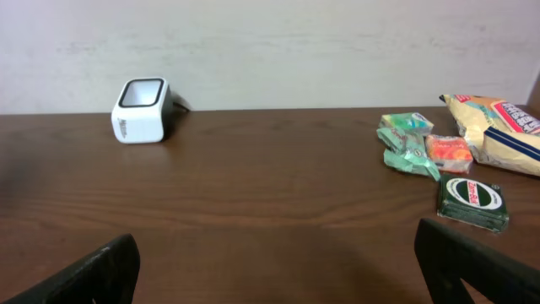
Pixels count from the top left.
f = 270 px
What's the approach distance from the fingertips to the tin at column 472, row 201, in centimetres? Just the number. 18.6
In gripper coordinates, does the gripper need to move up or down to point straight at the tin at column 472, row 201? down
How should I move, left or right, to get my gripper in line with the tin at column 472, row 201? right
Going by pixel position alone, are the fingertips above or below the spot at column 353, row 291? above
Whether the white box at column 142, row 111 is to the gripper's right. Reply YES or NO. NO
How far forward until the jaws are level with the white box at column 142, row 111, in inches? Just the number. 15.2
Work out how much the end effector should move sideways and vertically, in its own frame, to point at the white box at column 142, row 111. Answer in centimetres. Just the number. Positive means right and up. [-22.0, -6.3]
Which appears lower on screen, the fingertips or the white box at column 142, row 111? the fingertips
